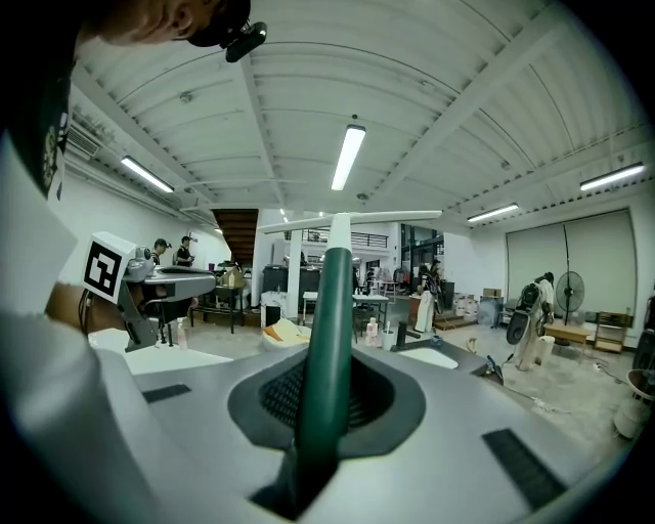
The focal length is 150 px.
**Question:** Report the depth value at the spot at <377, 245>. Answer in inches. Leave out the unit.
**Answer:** 263.3

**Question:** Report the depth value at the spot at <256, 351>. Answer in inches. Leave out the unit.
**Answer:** 80.6

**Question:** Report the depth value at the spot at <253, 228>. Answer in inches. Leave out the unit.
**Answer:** 158.0

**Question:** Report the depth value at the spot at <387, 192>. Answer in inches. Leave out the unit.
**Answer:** 99.8

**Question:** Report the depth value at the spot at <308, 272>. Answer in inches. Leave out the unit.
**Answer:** 139.1

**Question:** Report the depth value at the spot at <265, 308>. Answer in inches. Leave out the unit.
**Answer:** 104.9

